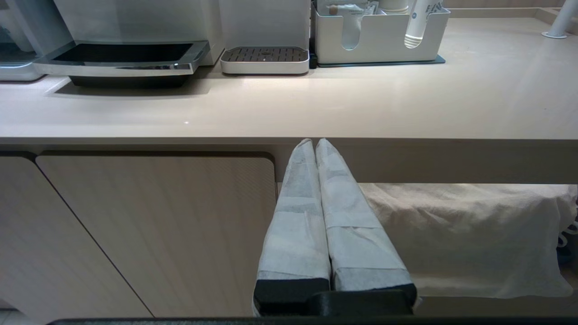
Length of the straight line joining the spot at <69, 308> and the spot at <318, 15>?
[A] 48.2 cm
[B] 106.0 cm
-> B
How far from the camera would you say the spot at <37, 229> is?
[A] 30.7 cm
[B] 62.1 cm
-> B
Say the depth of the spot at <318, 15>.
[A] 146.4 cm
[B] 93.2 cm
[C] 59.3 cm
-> C
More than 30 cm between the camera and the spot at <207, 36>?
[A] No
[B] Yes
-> B
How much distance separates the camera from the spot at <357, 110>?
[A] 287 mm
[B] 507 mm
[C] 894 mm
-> B
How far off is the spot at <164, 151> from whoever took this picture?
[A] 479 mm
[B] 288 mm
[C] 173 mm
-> A
